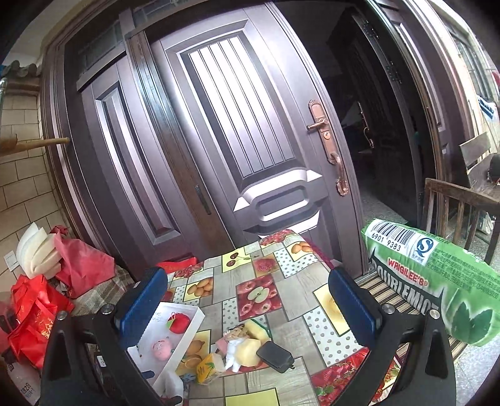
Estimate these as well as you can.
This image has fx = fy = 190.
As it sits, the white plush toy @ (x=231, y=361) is 0.058 metres tall.
